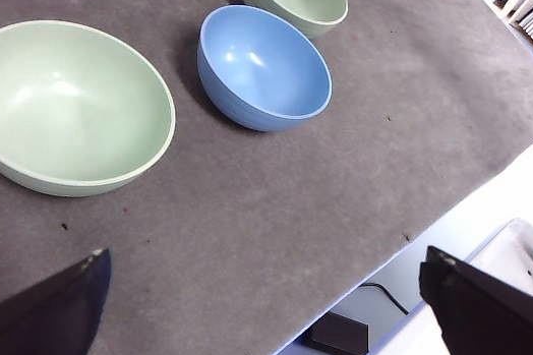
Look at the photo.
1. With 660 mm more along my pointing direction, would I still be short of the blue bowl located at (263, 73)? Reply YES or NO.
NO.
